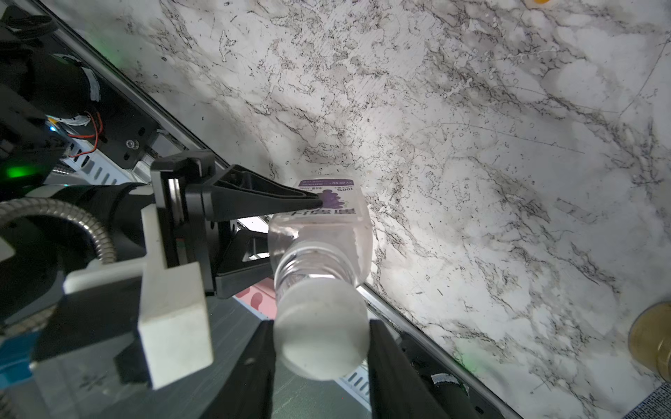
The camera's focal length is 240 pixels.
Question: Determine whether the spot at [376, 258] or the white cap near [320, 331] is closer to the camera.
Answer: the white cap near [320, 331]

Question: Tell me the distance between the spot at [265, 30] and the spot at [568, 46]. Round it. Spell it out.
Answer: thirty-five centimetres

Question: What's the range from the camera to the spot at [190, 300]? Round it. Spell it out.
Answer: nine centimetres

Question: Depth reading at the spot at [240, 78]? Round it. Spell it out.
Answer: twenty-eight centimetres

